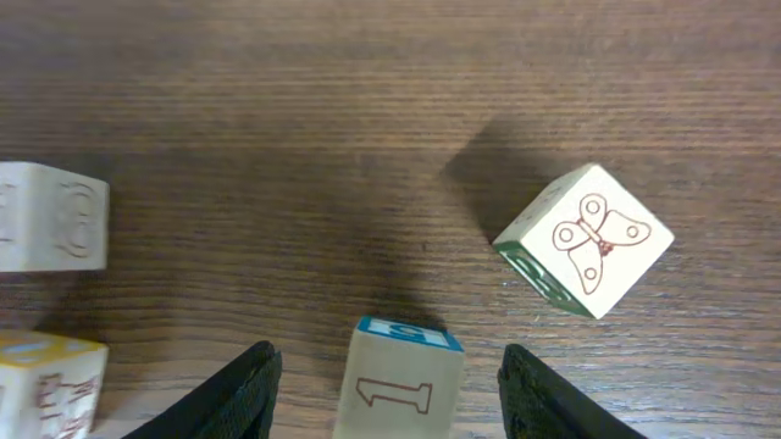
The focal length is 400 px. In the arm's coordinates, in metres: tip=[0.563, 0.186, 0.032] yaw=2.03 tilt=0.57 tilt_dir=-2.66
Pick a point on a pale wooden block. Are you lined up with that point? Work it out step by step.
Pale wooden block: at (53, 199)
Where the gripper would land: (386, 358)
Error right in the picture ~ -0.101 m
Error up in the picture ~ 0.043 m
Picture right, in the arm's axes = (cos(yaw), sin(yaw)) = (cos(2.03), sin(2.03)) = (-0.443, 0.896)
Picture up, in the arm's axes = (-sin(yaw), cos(yaw)) = (-0.896, -0.443)
Move = error right * picture right + error up * picture up = -0.101 * (-0.443, 0.896) + 0.043 * (-0.896, -0.443) = (0.006, -0.110) m
New position = tip + move = (0.563, 0.186) + (0.006, -0.110) = (0.569, 0.076) m
Length of the move = sqrt(0.006**2 + (-0.110)**2) = 0.110 m
Lined up (within 0.02 m)? 0.110 >= 0.02, so no
